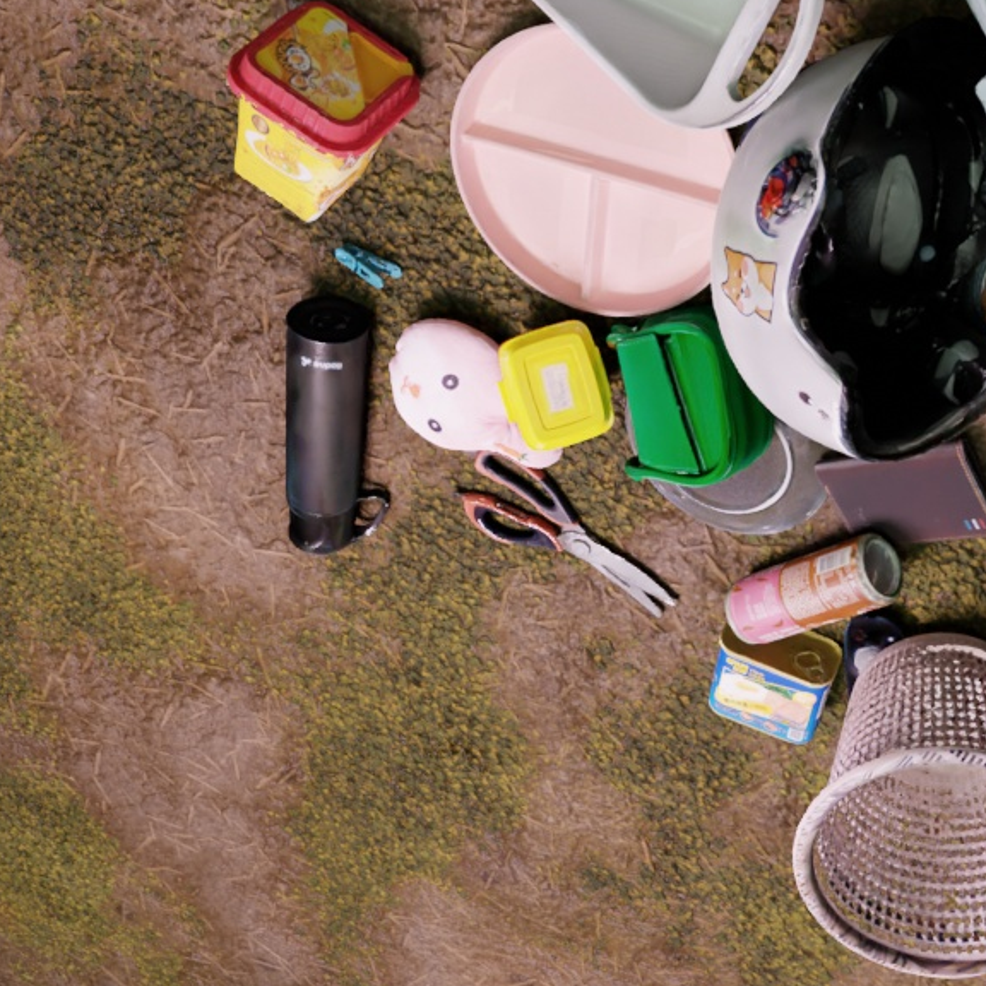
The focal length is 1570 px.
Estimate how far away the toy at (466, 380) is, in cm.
128.8
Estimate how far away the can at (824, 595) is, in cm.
125.5
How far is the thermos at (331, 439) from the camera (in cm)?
136.4
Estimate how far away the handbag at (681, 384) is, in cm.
118.2
